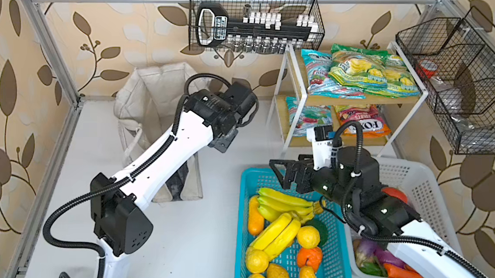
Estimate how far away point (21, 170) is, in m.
0.942
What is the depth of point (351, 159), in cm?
57.5
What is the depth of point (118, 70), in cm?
116.2
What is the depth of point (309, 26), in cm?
84.4
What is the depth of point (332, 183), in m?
0.643
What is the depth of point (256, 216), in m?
0.882
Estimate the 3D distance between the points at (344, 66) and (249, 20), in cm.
26.6
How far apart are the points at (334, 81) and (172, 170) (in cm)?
44.9
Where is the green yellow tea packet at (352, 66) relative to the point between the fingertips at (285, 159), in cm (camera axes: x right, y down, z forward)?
15.3, -22.0, -1.5
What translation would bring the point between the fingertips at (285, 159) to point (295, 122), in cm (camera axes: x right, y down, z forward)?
3.4, -9.1, 4.0
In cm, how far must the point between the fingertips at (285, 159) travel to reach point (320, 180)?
12.5
